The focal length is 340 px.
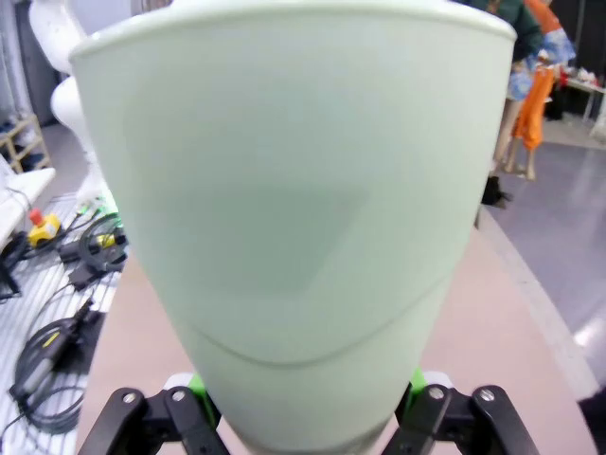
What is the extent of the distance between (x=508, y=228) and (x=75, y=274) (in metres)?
2.22

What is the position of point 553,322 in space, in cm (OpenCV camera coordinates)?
(124.3, 41.6, 135.9)

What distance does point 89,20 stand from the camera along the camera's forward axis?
2.73 m

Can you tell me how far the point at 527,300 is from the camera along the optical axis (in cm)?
148.3

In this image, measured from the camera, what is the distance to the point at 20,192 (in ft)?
2.77

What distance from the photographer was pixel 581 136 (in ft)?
10.85

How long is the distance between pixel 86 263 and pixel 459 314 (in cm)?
74.1

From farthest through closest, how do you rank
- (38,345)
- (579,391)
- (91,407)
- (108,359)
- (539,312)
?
1. (539,312)
2. (579,391)
3. (38,345)
4. (108,359)
5. (91,407)

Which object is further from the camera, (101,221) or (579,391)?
(579,391)

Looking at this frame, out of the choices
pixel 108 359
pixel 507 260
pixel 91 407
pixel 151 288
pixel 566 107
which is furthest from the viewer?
pixel 566 107

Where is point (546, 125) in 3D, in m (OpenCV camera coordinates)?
(3.082, -1.440, 3.424)

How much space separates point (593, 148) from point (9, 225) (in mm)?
5133

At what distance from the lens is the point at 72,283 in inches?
25.18

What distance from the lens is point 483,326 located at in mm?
400

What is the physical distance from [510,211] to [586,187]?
125.2cm

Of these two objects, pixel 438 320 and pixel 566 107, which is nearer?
pixel 438 320

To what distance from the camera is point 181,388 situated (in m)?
0.10

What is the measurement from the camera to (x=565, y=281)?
155.6 centimetres

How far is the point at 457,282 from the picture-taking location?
462 millimetres

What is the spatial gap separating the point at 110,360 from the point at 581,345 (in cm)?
186.0

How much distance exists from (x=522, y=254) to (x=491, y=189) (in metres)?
0.57

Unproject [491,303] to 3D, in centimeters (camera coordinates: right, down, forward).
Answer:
(26.4, 9.1, 42.8)

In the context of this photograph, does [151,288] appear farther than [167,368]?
Yes
